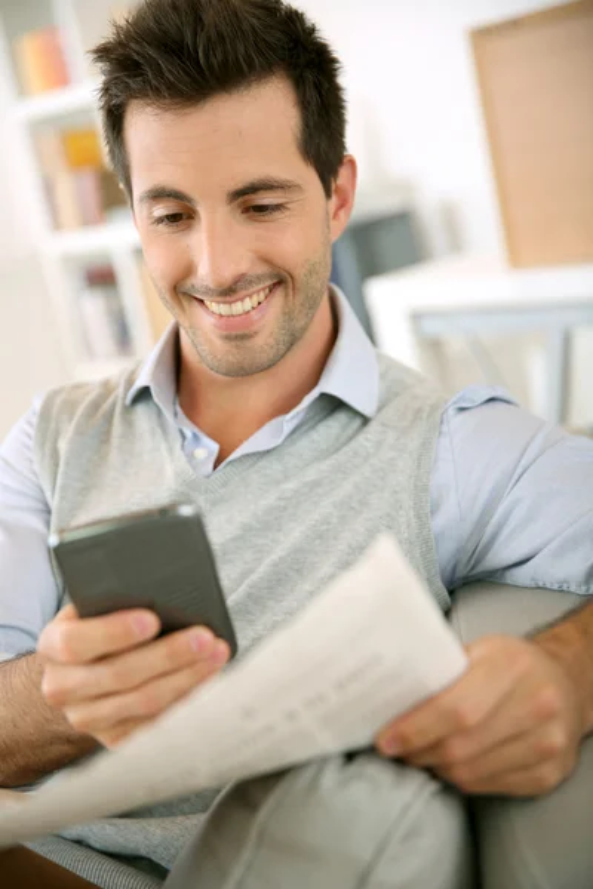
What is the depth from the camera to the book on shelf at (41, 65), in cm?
280.1
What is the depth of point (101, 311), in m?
3.00
